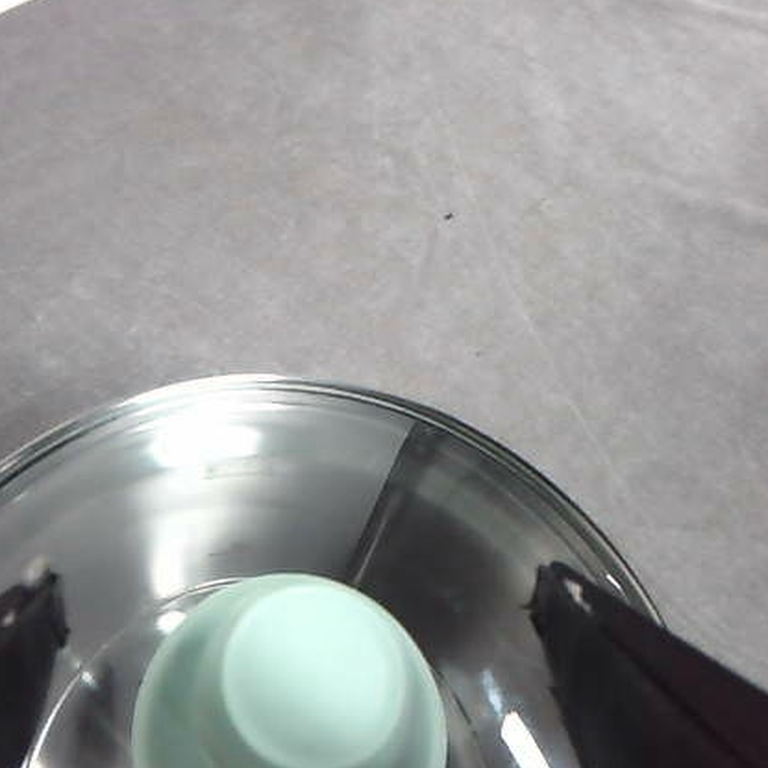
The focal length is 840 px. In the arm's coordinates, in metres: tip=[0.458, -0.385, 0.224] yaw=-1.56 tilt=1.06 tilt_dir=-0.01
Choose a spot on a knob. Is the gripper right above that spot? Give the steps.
Knob: at (291, 704)
Spot straight below the gripper: (307, 594)
Error right in the image ≈ -0.002 m
Error up in the image ≈ -0.015 m
Image right, in the arm's axes = (cos(yaw), sin(yaw)) = (cos(-1.56), sin(-1.56)) = (0.011, -1.000)
Image up, in the arm's axes = (-sin(yaw), cos(yaw)) = (1.000, 0.011)
Move = error right × image right + error up × image up = -0.002 × (0.011, -1.000) + (-0.015) × (1.000, 0.011) = (-0.015, 0.002) m
Target = tip + move = (0.458, -0.385) + (-0.015, 0.002) = (0.443, -0.383) m
Length of the move = √((-0.015)² + 0.002²) = 0.015 m
Lined up (within 0.02 m)? 0.015 < 0.02, so yes
